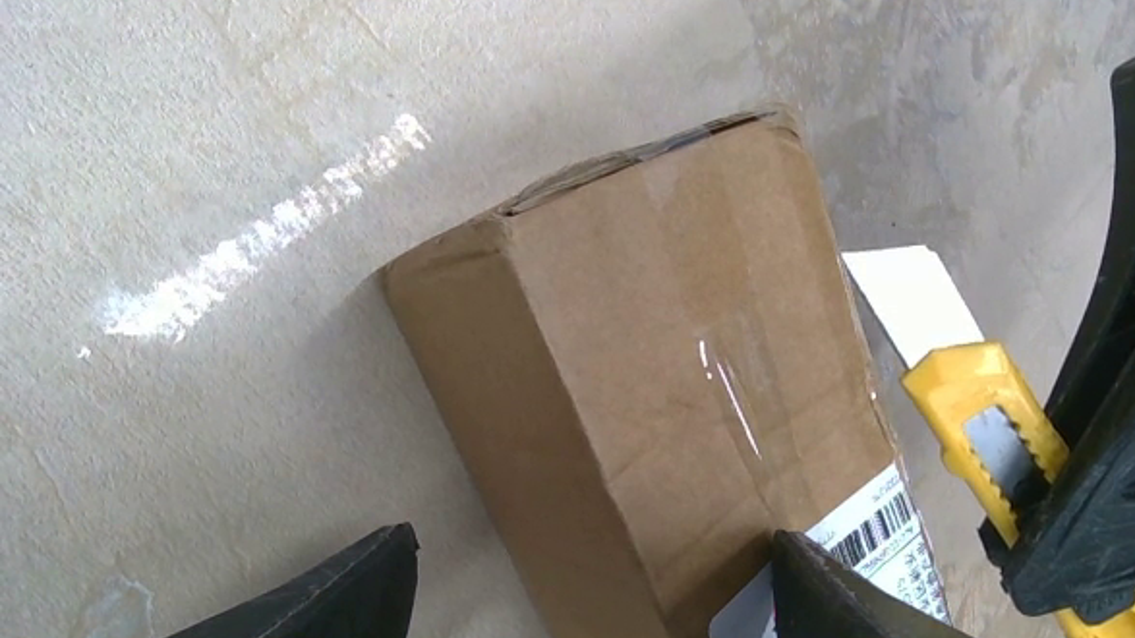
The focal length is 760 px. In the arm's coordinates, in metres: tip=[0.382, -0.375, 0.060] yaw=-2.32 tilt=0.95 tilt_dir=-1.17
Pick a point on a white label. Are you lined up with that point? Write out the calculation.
White label: pixel (874, 532)
Where the gripper would land, going straight down: (589, 546)
Gap right in the picture ≈ 0.062 m
Gap up in the picture ≈ 0.001 m
Picture right, in the arm's axes = (cos(yaw), sin(yaw)) = (cos(-2.32), sin(-2.32)) = (-0.681, -0.732)
Picture up, in the arm's axes = (-sin(yaw), cos(yaw)) = (0.732, -0.681)
Move = gap right * picture right + gap up * picture up = 0.062 * (-0.681, -0.732) + 0.001 * (0.732, -0.681) = (-0.041, -0.046) m
Goal = tip + move = (0.382, -0.375) + (-0.041, -0.046) = (0.341, -0.421) m
Length of the move = sqrt((-0.041)^2 + (-0.046)^2) = 0.062 m
Lined up (within 0.02 m)? 0.062 >= 0.02, so no
